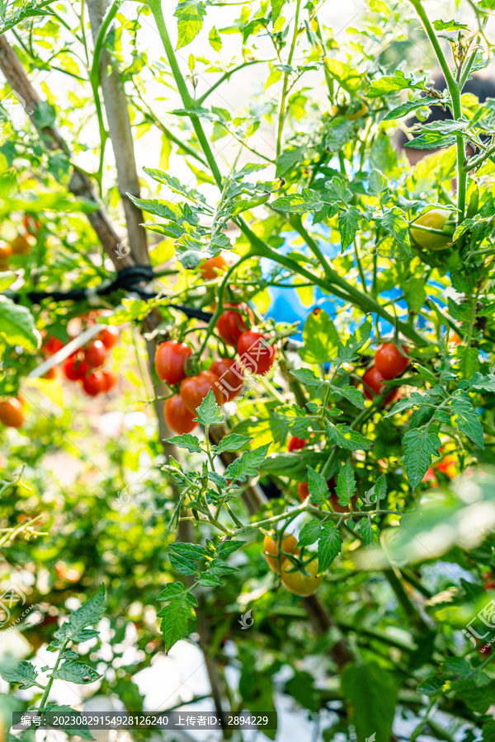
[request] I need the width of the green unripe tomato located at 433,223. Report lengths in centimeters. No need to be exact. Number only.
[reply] 3
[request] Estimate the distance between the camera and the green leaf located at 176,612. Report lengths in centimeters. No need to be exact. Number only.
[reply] 41
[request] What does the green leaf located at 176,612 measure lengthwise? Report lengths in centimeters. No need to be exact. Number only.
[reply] 4
